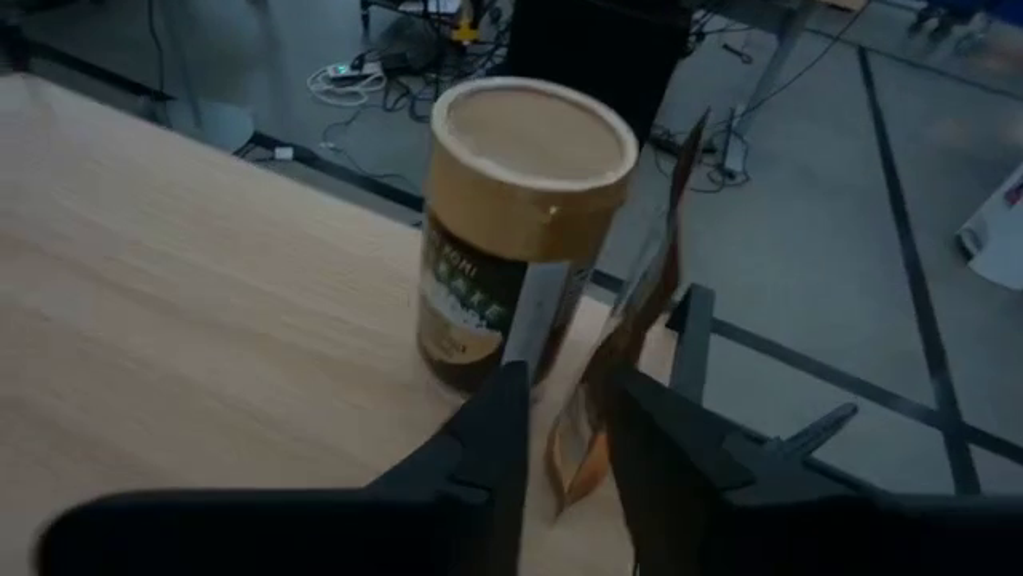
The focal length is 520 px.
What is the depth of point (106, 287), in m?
0.214
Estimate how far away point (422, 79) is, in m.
2.297
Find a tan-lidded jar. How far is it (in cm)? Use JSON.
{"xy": [534, 146], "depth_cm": 14.3}
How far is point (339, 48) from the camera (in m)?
2.367
